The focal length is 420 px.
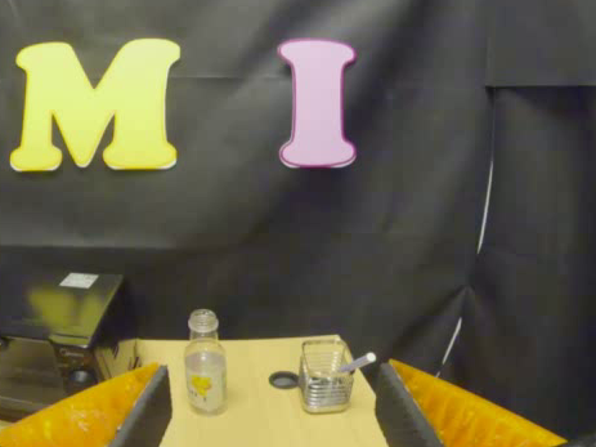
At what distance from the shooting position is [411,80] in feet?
2.854

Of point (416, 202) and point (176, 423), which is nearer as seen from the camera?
point (176, 423)

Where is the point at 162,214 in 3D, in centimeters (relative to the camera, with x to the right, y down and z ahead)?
(-27.0, -2.0, 80.3)

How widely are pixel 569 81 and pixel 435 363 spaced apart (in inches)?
33.67

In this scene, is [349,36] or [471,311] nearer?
[349,36]

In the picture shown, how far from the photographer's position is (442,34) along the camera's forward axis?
855mm

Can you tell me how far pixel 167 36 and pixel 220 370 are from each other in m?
0.714

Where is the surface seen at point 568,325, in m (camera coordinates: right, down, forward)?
(0.551, 0.235, 0.686)

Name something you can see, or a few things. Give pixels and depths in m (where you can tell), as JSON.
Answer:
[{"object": "small glass bottle", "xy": [205, 370]}, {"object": "oven", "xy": [44, 331], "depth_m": 0.419}, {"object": "small dark disc", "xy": [285, 379], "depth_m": 0.642}]

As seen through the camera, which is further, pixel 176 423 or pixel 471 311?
pixel 471 311

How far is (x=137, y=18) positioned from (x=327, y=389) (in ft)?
2.809

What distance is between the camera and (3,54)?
2.076 ft

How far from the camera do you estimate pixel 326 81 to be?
2.644 feet

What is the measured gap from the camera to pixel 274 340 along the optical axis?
2.524 ft

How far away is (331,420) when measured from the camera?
55.0 cm

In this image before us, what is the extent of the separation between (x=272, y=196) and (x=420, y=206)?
0.342 meters

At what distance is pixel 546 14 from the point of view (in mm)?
692

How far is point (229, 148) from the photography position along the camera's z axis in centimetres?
80.8
